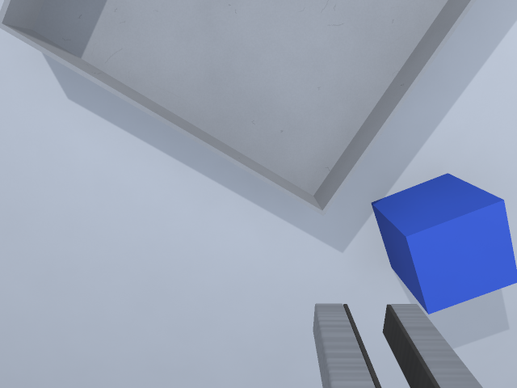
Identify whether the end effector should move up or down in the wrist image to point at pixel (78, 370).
Down
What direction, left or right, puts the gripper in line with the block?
Right
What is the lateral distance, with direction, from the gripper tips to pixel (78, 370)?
Left 0.15 metres
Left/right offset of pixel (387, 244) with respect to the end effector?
Right 0.04 metres
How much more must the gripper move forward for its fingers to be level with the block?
0.05 metres
